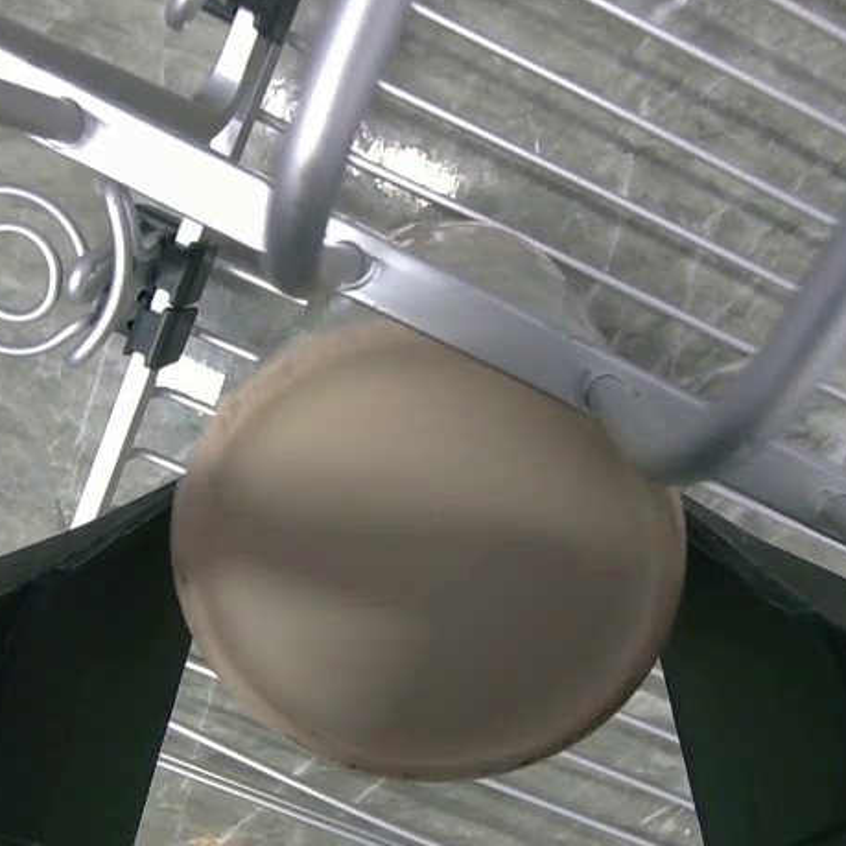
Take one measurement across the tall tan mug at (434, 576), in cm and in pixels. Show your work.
Real span ≈ 7.4 cm
Edges: (192, 455), (642, 680)
Apparent span = sqrt((642 - 192)^2 + (680 - 455)^2) = 503 px
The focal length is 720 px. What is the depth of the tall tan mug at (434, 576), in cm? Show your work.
Depth = focal length * real span / apparent span = 720 * 7.4 / 503 = 10.6 cm
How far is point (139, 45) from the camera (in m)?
0.254
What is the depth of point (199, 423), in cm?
28.8
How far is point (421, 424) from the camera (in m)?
0.097
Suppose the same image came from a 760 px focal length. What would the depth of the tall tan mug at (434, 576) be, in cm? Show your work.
Depth = focal length * real span / apparent span = 760 * 7.4 / 503 = 11.2 cm
